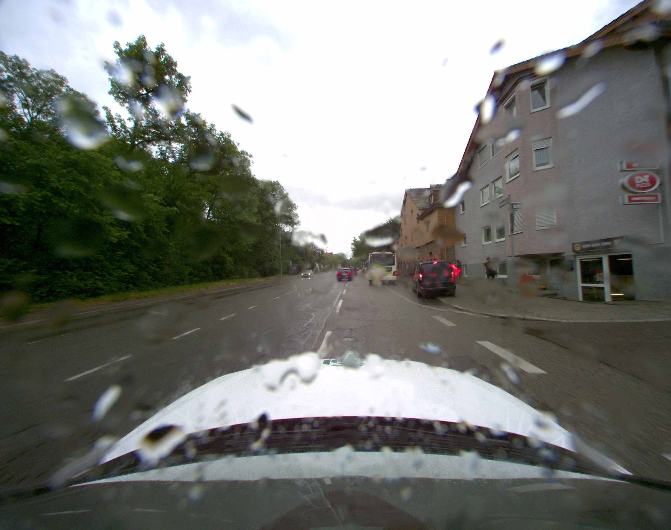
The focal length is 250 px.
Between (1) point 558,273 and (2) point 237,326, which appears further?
(1) point 558,273

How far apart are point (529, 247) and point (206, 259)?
2567 centimetres

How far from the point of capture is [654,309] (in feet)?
22.3

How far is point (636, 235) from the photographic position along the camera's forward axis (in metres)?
8.36

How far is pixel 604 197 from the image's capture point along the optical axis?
936cm

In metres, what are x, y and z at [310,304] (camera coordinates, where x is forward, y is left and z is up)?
(10.36, 1.24, -1.66)

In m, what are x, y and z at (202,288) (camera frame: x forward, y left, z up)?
(20.82, 11.42, -2.04)

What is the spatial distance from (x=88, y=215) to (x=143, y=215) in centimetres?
346

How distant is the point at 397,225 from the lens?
1839 inches

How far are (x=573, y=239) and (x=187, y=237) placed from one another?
93.7 feet

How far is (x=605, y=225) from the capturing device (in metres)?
9.38

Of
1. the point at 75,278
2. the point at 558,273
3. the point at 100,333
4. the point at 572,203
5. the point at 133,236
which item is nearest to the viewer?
the point at 100,333

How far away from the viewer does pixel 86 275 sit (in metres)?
13.4

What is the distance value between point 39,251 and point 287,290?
11.9m

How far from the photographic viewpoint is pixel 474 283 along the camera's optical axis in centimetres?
1756

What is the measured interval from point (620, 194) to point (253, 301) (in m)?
14.6

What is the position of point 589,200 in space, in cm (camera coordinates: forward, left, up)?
(998, -992, 247)

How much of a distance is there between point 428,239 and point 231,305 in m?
20.6

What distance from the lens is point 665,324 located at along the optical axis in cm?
577

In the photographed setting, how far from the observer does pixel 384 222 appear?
4653 cm

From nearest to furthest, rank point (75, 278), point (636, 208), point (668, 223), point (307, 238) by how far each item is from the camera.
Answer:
point (668, 223) < point (636, 208) < point (75, 278) < point (307, 238)

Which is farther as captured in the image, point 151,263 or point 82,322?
point 151,263
